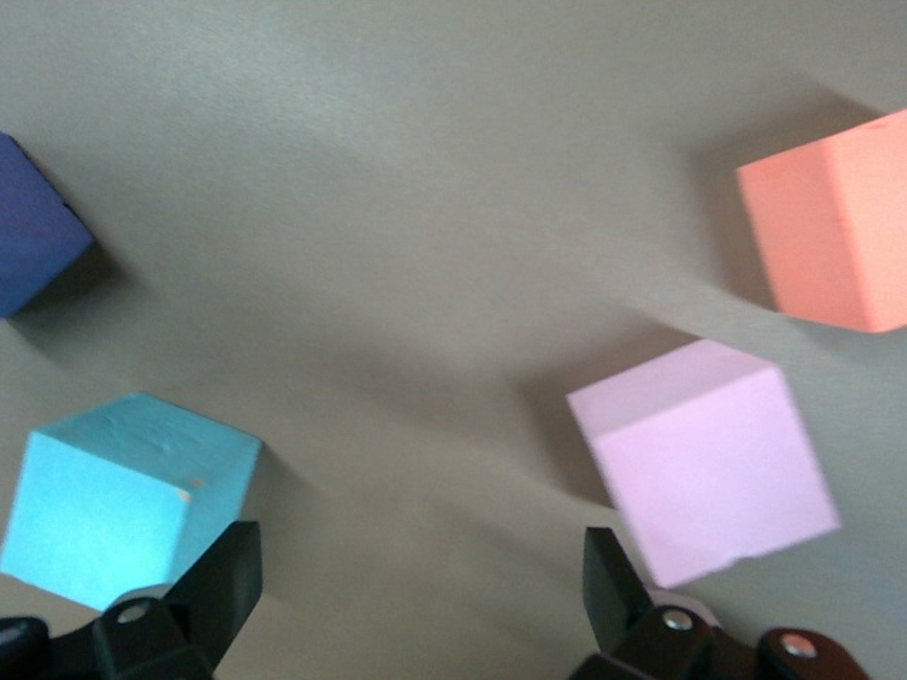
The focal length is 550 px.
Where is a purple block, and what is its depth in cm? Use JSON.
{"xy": [697, 438], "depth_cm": 16.7}
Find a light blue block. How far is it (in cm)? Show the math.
Location: (131, 485)
Edge pixels: (84, 604), (163, 401)
Size in pixels = sqrt((163 - 84)^2 + (604 - 401)^2) = 218 px
True size ≈ 8.3 cm
Distance from the camera = focal length * true size / size in pixels = 550 * 8.3 / 218 = 20.9 cm
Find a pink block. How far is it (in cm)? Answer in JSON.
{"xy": [826, 199], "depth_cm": 16.5}
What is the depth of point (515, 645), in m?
0.26
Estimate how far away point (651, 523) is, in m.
0.17
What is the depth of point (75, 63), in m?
0.23
